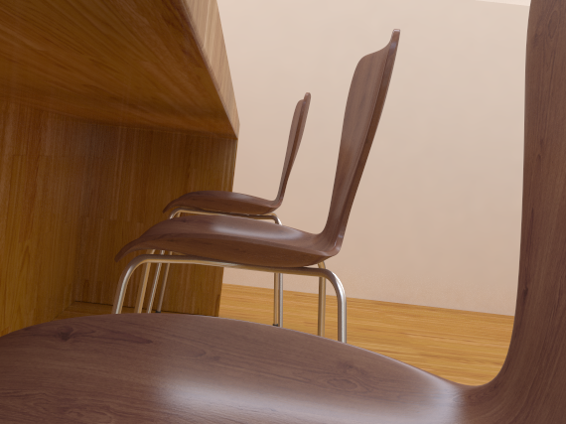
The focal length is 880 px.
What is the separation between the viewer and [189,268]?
272cm

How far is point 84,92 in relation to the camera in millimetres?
1108

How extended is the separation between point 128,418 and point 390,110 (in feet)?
10.3

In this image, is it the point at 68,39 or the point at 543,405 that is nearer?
the point at 543,405

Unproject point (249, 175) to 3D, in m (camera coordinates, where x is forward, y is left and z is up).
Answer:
(3.48, 0.13, 0.14)

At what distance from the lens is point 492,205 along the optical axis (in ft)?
11.6

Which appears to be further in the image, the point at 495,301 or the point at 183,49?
the point at 495,301

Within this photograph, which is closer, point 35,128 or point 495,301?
point 35,128

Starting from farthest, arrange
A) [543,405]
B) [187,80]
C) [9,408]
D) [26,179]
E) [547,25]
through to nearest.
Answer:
[26,179] → [187,80] → [547,25] → [9,408] → [543,405]

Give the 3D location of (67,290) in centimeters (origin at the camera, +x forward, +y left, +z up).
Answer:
(256, 64, -23)

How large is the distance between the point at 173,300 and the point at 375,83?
1577 millimetres

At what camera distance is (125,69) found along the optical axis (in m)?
0.71

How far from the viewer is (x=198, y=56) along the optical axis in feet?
1.84

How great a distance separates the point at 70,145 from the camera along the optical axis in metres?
2.39

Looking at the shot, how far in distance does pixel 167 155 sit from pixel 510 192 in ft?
4.92

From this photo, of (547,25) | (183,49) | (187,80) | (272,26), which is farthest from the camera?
(272,26)

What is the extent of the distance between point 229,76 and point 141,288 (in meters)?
0.48

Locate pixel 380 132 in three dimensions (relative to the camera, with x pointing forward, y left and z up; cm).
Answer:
(349, -38, 31)

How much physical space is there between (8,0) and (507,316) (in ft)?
10.9

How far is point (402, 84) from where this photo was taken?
3.48 m

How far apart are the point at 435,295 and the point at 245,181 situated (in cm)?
88

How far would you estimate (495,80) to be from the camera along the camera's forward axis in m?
3.50

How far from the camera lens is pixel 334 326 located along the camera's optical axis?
283 cm
